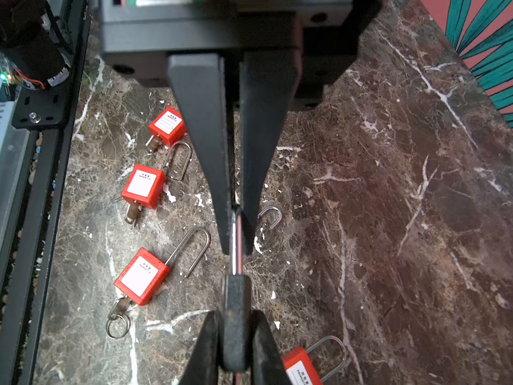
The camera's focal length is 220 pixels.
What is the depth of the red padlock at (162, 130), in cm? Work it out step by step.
Physical size ≈ 4.2 cm
Opposite edges: (153, 121), (174, 142)
Apparent size = √((174 - 153)² + (142 - 121)²) = 30 px
Distance from the camera = focal length × physical size / apparent size = 220 × 4.2 / 30 = 30.8 cm
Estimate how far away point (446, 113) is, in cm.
37.0
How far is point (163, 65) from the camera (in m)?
0.08
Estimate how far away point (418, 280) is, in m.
0.27
